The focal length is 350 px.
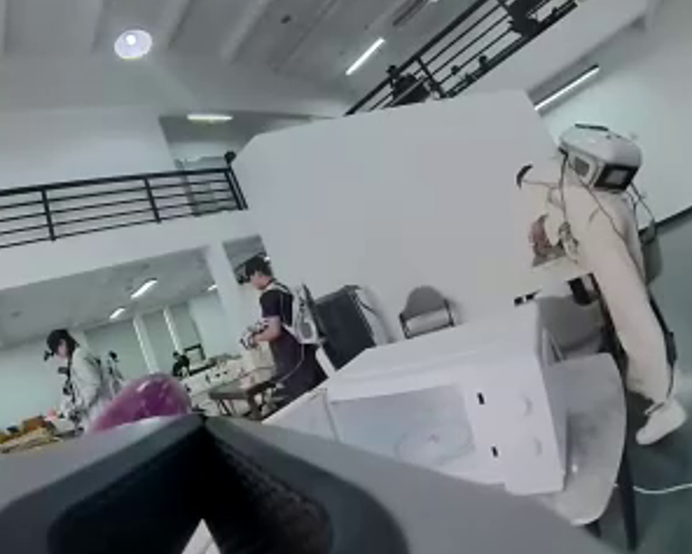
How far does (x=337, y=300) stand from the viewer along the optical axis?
152.57 inches

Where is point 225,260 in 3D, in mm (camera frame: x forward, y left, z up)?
(4757, 1661, 222)

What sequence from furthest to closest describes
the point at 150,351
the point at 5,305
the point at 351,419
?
the point at 150,351
the point at 5,305
the point at 351,419

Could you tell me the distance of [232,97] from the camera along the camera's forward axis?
5466mm

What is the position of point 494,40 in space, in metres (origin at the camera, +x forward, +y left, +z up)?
(4.063, -2.050, 2.824)

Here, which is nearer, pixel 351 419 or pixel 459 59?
pixel 351 419

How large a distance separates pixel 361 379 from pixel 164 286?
5.177 m

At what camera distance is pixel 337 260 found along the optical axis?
4.308 metres

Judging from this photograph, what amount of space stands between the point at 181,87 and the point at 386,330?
4819 millimetres

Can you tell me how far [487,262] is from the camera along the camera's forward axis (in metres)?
3.420

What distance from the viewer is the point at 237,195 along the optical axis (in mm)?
5183

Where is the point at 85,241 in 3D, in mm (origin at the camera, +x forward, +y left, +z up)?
(3412, 3064, 396)

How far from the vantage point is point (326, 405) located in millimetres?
761

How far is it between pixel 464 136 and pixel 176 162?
3.863m

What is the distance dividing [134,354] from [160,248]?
241.7cm

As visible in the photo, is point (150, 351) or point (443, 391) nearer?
point (443, 391)

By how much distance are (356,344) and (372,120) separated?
2.402 m

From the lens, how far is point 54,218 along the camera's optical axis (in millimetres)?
3189

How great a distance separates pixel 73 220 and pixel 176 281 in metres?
2.039

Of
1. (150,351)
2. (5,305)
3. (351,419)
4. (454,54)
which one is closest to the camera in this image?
(351,419)

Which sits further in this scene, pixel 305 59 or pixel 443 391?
pixel 305 59

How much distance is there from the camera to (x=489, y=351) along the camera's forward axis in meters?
0.630

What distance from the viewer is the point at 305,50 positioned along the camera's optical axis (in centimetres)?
587.4
